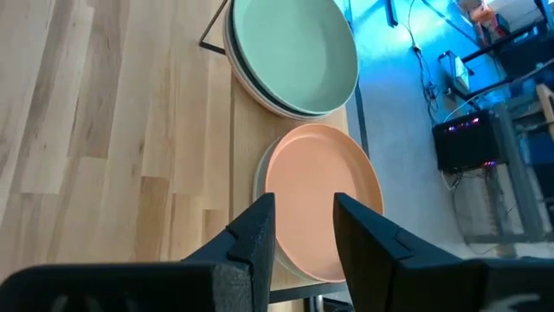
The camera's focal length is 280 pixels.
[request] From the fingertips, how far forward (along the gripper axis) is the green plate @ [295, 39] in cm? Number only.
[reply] 32.1
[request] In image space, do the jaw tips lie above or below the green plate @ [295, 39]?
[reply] below
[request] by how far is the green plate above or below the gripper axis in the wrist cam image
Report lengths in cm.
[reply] up by 7.1
